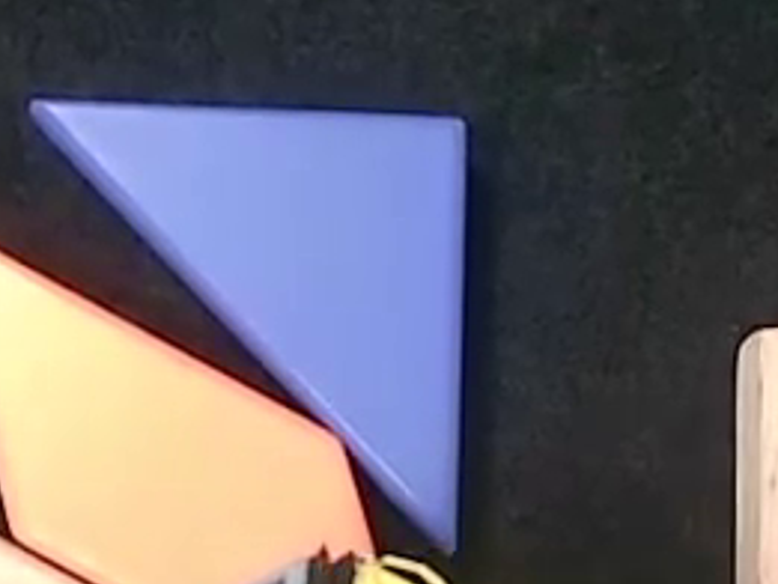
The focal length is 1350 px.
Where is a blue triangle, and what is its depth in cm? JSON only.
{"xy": [314, 221], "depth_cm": 14.5}
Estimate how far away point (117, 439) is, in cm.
14.1
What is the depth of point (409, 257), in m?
0.14
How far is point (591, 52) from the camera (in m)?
0.16
